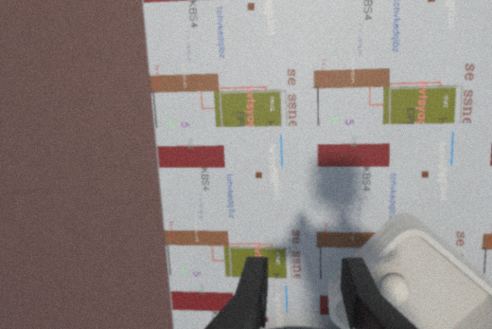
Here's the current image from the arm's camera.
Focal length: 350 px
### which direction should the robot hand go, and how much, to face the tray located at column 432, row 287 straight on
[m]
Right by 0.152 m, down by 0.163 m.

### What distance lies between the bulb located at column 395, row 289 and the tips of the gripper, in m?
0.255 m.

### can u tell if the spot at column 425, row 116 is left or right of gripper
Right.

### teleop check: sideways distance from claw to the spot at column 439, row 232, in m?
Right by 0.156 m.

### How much farther forward along the approach axis is the spot at column 439, row 232 than the fingertips, in m?
0.208 m.

### How far ahead of your fingertips is the tray located at column 432, row 287, counting only the way the gripper faces, in m?
0.202 m.

### The spot at column 425, row 116 relative to the end effector axis, up/down, as seen from the wrist camera, in m?
Up by 0.022 m.

### how far ahead of the gripper tips is the spot at column 425, row 116 along its axis
[m]
0.217 m.

